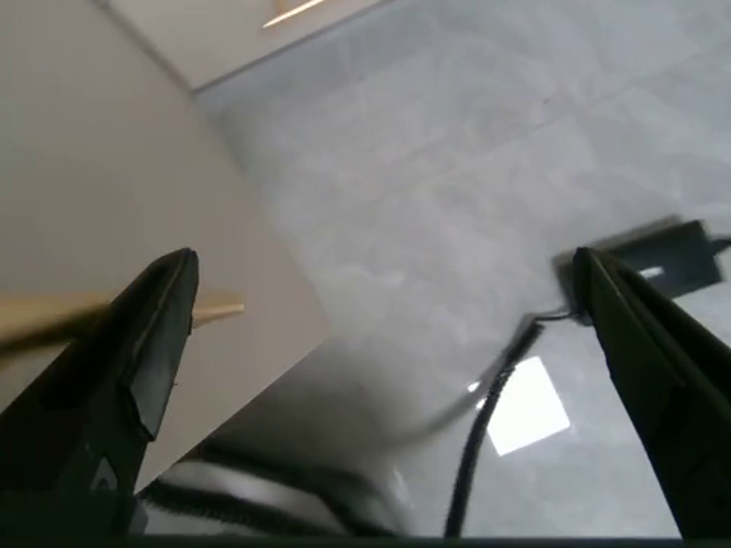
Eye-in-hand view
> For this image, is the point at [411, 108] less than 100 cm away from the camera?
yes
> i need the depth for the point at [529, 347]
The point at [529, 347] lies at roughly 73.3 cm from the camera.
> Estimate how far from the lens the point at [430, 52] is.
The distance from the camera to the point at [430, 52] is 75.1 cm.
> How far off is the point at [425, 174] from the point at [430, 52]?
A string stretched from the point at [430, 52] to the point at [425, 174] would measure 18.5 cm.
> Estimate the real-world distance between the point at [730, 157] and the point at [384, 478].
Going straight from the point at [730, 157] to the point at [384, 478] covers 68.1 cm.
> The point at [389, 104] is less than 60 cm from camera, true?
no
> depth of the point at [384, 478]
Measured from the camera, the point at [384, 478] is 74.4 cm away.
